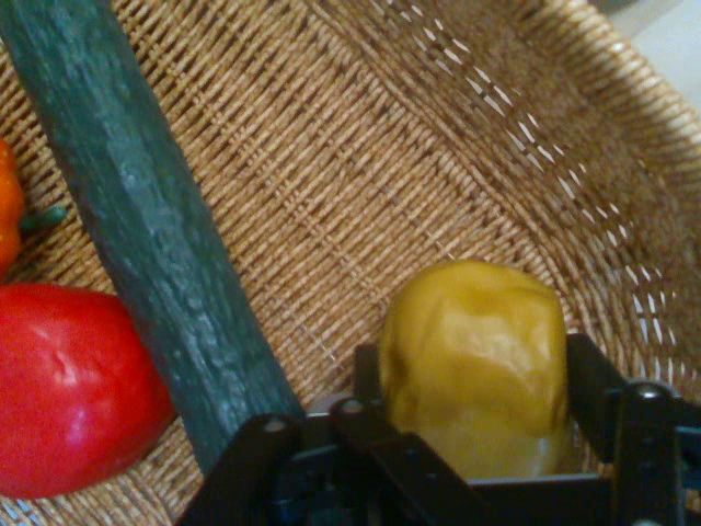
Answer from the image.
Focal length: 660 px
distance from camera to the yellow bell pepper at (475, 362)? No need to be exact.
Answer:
The camera is separated from the yellow bell pepper at (475, 362) by 17 centimeters.
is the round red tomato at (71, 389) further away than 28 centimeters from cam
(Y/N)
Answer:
N
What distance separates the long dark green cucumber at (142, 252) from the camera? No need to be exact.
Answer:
The estimated depth of the long dark green cucumber at (142, 252) from the camera is 20 centimeters.
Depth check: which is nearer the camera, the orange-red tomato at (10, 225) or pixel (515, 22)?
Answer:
From the camera's viewpoint, the closer of the orange-red tomato at (10, 225) and pixel (515, 22) is pixel (515, 22).
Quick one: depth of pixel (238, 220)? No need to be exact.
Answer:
Looking through the camera, pixel (238, 220) is about 24 centimeters away.
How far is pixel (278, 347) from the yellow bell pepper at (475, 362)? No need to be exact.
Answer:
The actual distance between pixel (278, 347) and the yellow bell pepper at (475, 362) is close to 10 centimeters.
